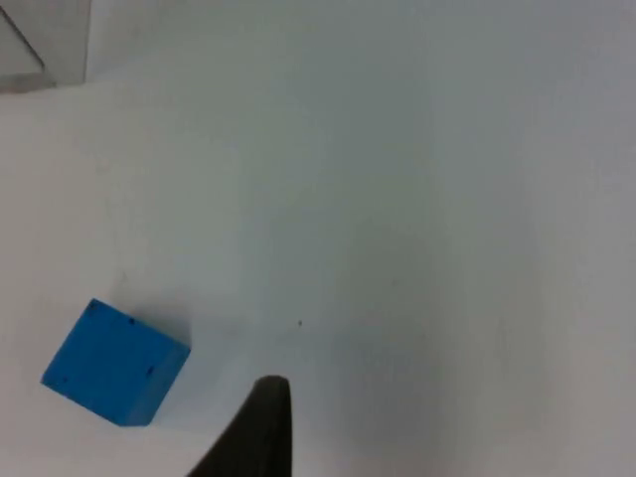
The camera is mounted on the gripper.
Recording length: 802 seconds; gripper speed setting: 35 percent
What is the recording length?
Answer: 802 seconds
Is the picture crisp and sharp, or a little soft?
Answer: A little soft
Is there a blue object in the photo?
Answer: Yes, there is a blue block.
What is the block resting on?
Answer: A pale, flat surface
what is distance of the spot at pixel [536, 171] to the camera
Answer: 38.9 cm
Which of these is closer to the viewer: the block seen at [114, 363] or the spot at pixel [66, 185]?
Answer: the block seen at [114, 363]
